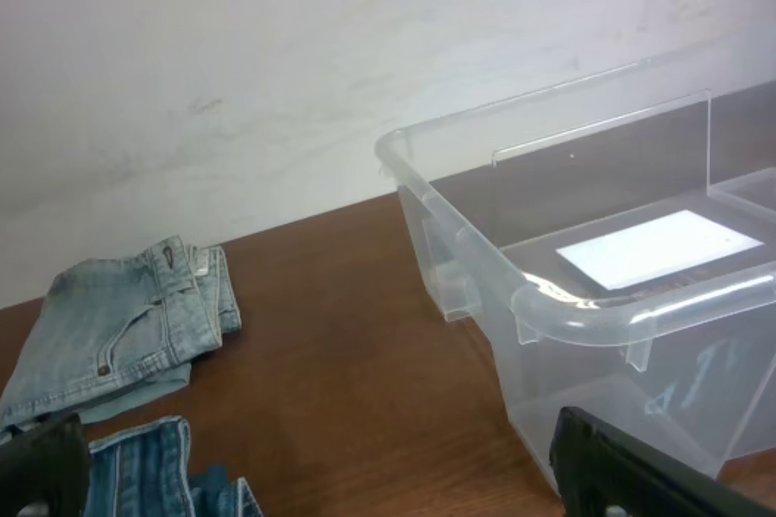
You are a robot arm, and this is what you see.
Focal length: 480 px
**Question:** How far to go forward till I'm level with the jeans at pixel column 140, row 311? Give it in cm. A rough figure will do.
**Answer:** 33 cm

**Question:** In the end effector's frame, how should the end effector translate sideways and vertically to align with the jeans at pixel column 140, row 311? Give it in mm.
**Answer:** 181 mm to the left and 175 mm down

